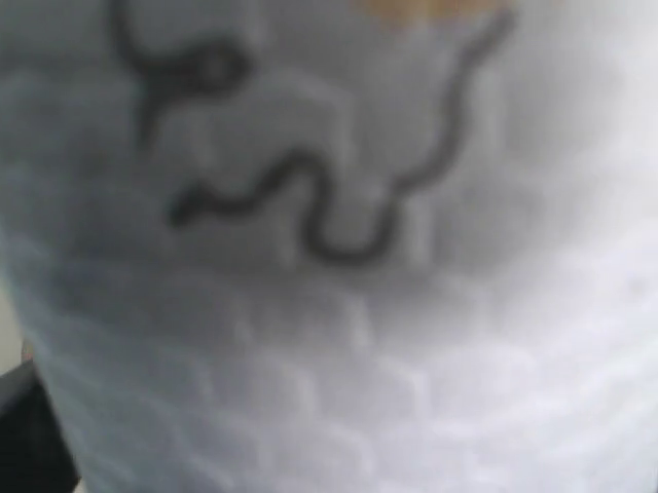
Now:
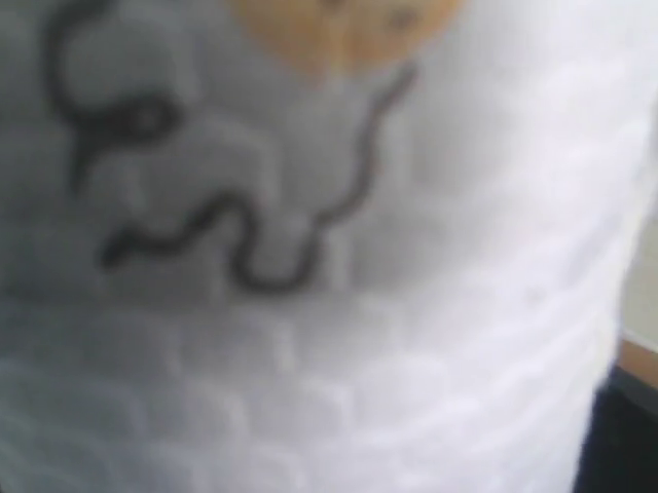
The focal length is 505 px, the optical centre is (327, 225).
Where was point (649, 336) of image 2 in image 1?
out of view
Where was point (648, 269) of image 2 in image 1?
out of view
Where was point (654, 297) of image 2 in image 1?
out of view
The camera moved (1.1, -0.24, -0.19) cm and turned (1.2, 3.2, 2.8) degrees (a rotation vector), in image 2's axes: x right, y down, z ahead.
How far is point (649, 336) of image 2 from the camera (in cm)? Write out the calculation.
In image 1: out of view, so can't triangulate
Depth ≈ 32.8 cm
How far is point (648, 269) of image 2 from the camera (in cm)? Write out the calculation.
In image 1: out of view, so can't triangulate
Depth ≈ 39.5 cm
